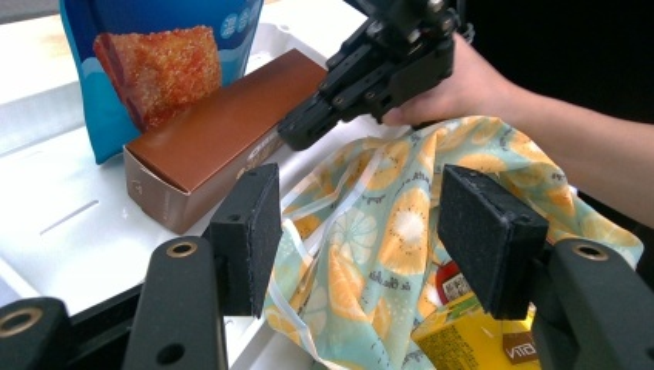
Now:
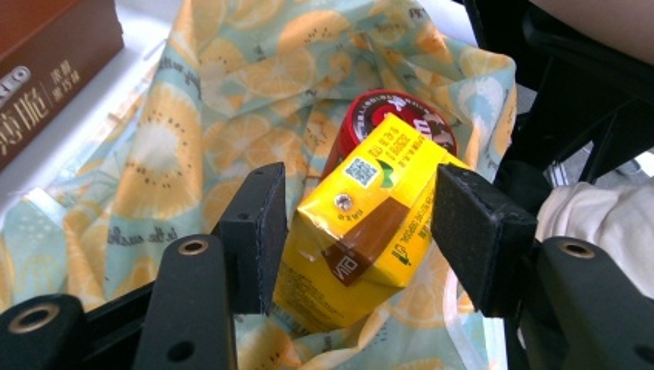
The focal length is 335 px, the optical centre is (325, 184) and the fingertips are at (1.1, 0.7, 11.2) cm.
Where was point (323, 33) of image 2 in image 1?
[487, 170]
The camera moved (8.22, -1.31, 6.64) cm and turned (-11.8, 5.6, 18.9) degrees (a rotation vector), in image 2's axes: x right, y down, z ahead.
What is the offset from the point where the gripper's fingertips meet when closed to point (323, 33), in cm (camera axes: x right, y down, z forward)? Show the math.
Match in image 1: (487, 170)
Lens distortion: small
Corrected for the turn = (487, 170) rotated by (11.8, -5.6, -18.9) degrees = (431, 55)
Shift in x = 431 - 323 = 108 px
Pixels from centre = 431 - 325 = 106 px
Depth = (focal length × move right - pixels from centre × move ahead) / shift = (335 × 8.22 - 106 × 6.64) / 108 = (2753.7 - 703.84) / 108 = 2049.86 / 108 = 19.0 cm
Right of the camera = (x - centre x) × depth / focal length = (323 - 325) × 19.0 / 335 = -0.1 cm
Down from the camera = (y - centre y) × depth / focal length = (33 - 184) × 19.0 / 335 = -8.6 cm
Offset = (right, down, depth) - fingertips = (-0.1, -8.6, 19.0) - (1.1, 0.7, 11.2) = (-1.2, -9.3, 7.8) cm
Between the fingers? no
